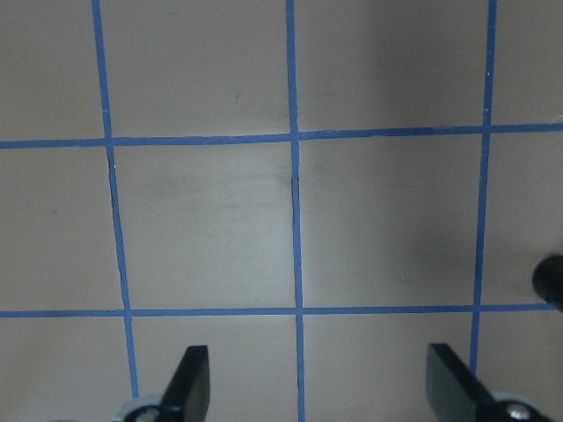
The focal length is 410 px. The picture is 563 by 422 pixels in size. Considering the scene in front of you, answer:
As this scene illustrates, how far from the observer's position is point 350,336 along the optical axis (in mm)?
567

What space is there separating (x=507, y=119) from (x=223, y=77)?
36.0cm

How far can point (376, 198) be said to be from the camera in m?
0.532

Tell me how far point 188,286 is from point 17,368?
29.3 cm

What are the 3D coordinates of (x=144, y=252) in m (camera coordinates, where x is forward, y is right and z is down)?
(0.557, -0.192, 0.058)

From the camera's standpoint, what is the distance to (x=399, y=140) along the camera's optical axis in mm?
518

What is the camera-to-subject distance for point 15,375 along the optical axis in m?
0.597

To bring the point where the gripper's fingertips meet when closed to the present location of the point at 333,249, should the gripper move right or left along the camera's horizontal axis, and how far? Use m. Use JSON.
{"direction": "right", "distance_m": 0.053}

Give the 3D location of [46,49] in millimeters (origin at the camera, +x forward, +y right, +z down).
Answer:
(514, -304, -204)

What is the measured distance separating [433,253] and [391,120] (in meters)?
0.184

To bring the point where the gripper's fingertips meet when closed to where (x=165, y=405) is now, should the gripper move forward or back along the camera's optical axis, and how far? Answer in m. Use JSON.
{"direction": "back", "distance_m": 0.049}

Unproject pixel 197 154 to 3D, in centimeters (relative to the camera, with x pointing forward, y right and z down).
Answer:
(53.0, -11.5, -7.3)

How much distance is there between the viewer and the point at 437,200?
1.736 ft

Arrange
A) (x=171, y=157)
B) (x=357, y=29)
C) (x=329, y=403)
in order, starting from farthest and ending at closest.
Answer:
(x=329, y=403) → (x=171, y=157) → (x=357, y=29)

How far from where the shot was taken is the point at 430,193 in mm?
528

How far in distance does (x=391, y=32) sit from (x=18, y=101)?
484mm

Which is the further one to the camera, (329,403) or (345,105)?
(329,403)

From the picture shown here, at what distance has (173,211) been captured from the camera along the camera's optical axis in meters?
0.545

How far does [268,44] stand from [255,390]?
0.474 metres

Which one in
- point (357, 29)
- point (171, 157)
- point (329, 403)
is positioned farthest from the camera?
point (329, 403)

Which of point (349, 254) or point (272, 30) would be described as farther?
point (349, 254)

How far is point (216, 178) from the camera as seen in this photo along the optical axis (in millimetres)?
535

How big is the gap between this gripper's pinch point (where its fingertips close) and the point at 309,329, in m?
0.421

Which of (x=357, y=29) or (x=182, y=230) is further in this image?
(x=182, y=230)

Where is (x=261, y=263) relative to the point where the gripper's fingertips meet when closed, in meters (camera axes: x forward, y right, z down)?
(0.392, -0.044, 0.014)

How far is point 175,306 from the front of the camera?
56.9 cm

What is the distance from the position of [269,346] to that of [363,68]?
394mm
